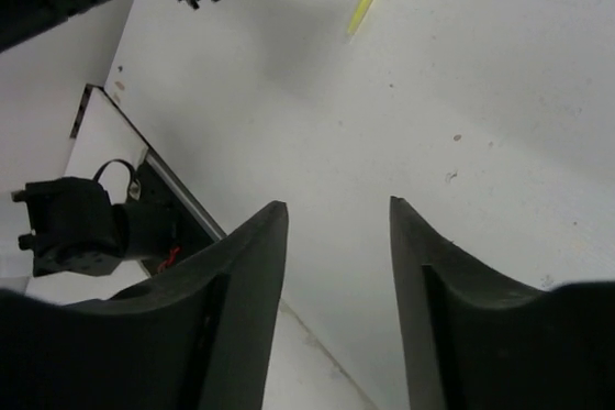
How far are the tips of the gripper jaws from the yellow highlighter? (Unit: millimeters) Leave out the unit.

253

